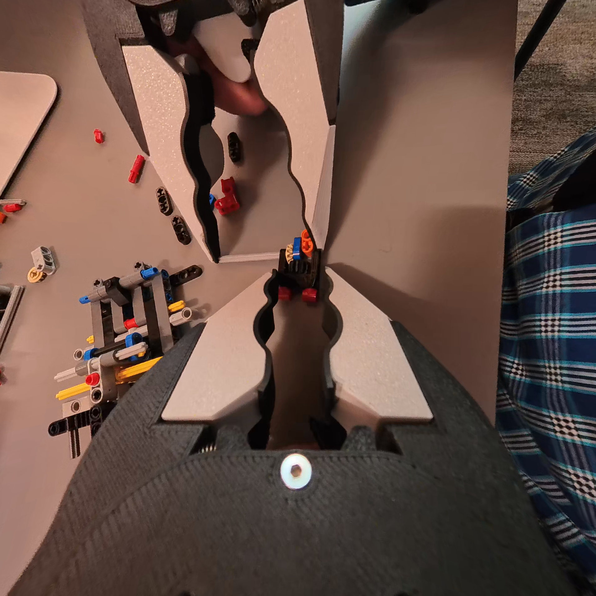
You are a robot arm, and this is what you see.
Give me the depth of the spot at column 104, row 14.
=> Approximately 100 mm.
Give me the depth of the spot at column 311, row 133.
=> Approximately 113 mm.
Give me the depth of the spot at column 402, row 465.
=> Approximately 50 mm.
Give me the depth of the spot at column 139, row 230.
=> Approximately 185 mm.
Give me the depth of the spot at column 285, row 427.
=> Approximately 138 mm.
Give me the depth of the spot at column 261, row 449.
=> Approximately 138 mm.
